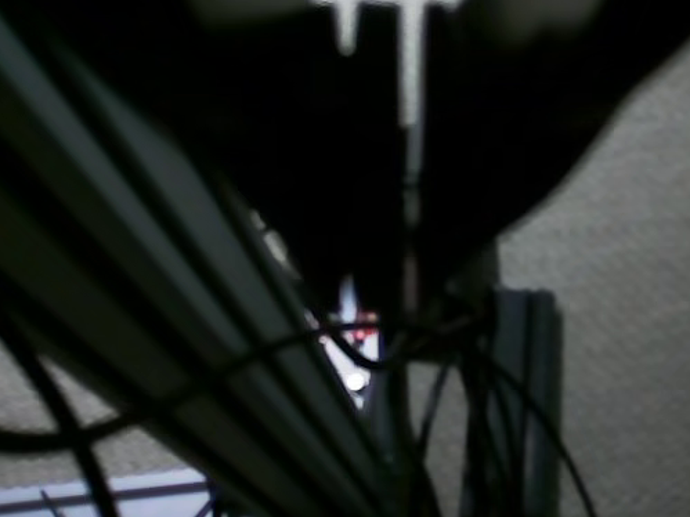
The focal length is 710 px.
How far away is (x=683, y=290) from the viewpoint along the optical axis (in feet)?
2.252

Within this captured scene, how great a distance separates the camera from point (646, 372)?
658 millimetres

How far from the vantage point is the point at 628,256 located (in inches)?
28.04

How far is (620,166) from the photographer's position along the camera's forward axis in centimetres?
76.3

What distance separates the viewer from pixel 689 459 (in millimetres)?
620

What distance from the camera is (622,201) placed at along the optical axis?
0.744 m
